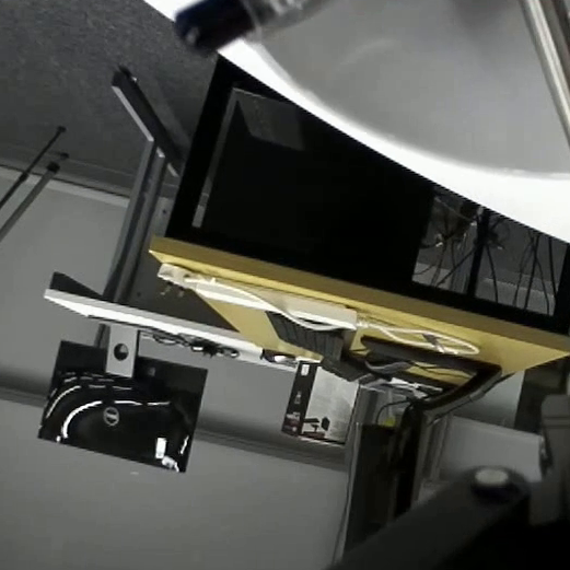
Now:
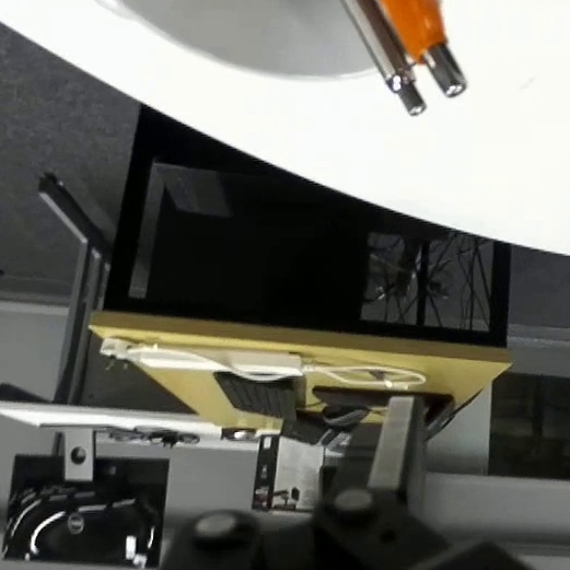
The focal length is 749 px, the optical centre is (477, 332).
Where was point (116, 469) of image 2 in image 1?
[155, 371]
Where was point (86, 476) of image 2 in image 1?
[127, 372]
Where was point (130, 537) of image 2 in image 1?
[161, 439]
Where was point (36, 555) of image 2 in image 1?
[66, 438]
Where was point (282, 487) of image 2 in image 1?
[314, 415]
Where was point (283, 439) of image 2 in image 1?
[321, 369]
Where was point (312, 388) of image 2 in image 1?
[360, 337]
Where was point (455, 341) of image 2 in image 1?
[516, 322]
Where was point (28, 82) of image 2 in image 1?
out of view
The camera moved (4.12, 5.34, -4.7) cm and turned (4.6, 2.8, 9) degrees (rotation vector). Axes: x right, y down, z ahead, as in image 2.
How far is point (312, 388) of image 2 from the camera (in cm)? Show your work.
Same point in image 1: (360, 337)
Lens distortion: small
Corrected for the turn = (360, 337) rotated by (-4.6, -2.8, -9) degrees = (329, 419)
Shift in y = 419 − 388 = 31 px
Pixels from centre = 419 − 332 = 87 px
Depth = (focal length × move down − pixels from centre × move ahead) ÷ shift = (749 × 5.34 − 87 × (-4.7)) ÷ 31 = (3999.66 − (-408.9)) ÷ 31 = 4408.56 ÷ 31 = 142.2 cm
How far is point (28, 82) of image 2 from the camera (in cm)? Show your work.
Same point in image 1: out of view, so can't triangulate
Depth by eye ≈ 183.2 cm
